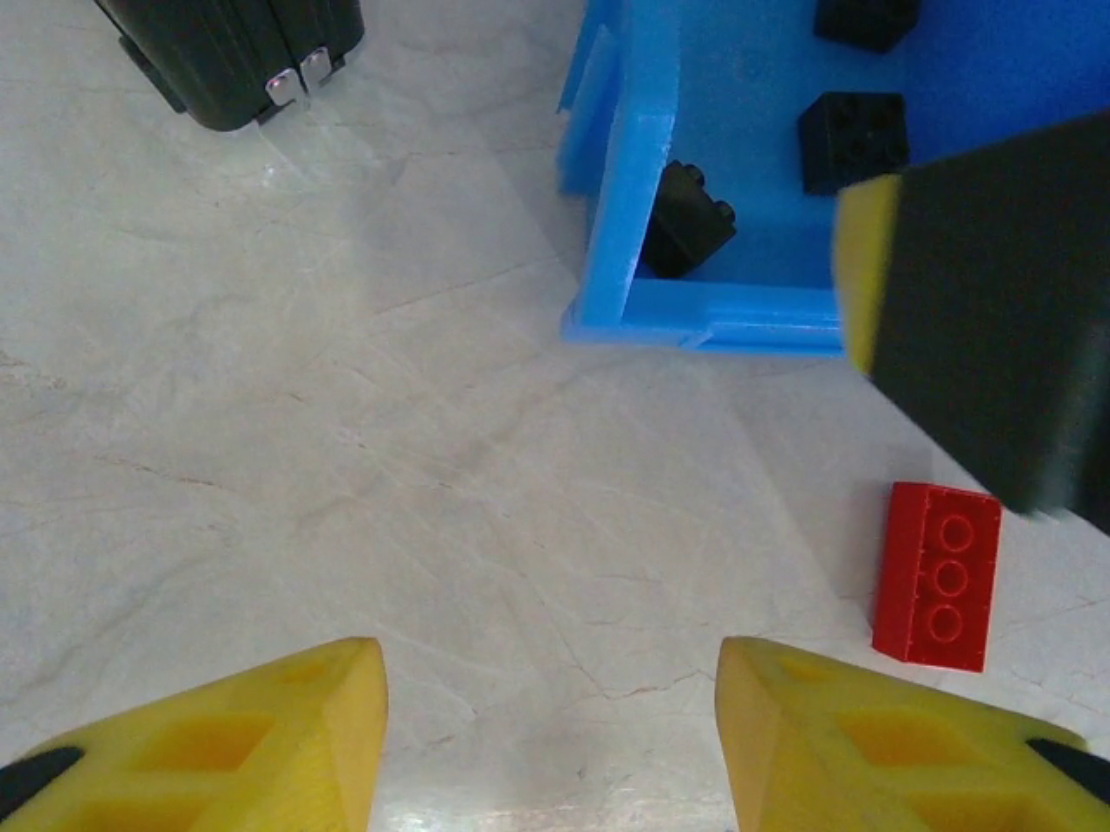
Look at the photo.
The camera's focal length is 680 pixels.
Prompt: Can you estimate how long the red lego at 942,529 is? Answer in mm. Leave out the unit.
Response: 63

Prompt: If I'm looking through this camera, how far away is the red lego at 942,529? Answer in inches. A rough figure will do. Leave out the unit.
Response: 10

